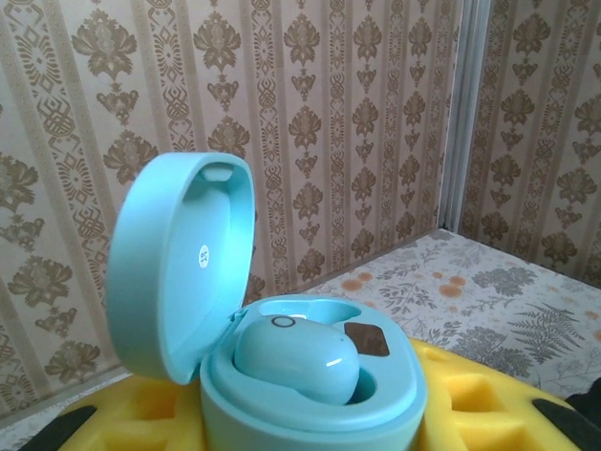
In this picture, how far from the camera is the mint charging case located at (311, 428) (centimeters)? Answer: About 4.8 centimeters.
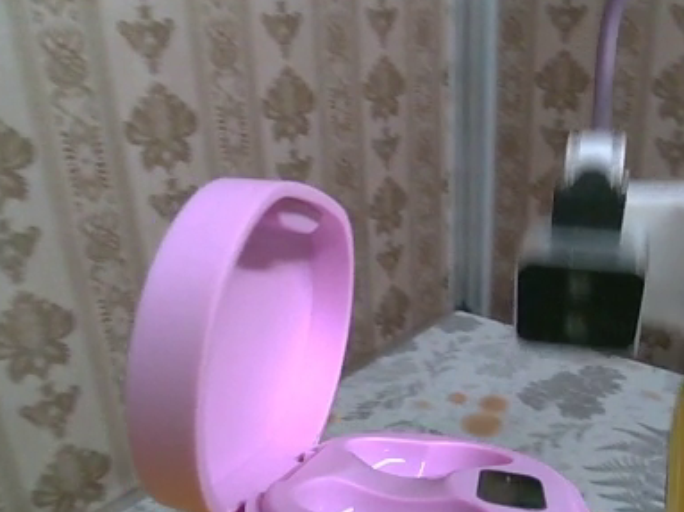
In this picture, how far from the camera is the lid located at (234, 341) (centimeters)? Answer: About 9.2 centimeters.
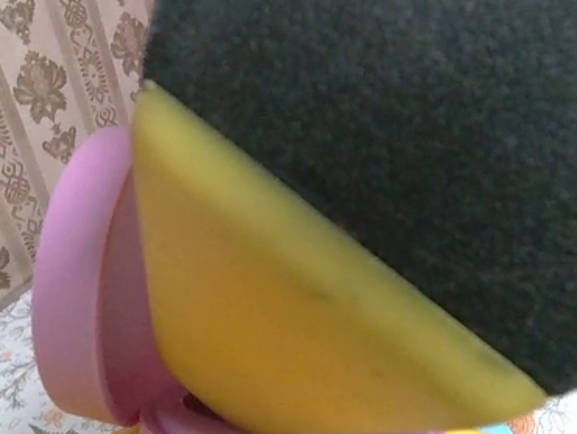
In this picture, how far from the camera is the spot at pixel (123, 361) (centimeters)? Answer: About 6.8 centimeters.
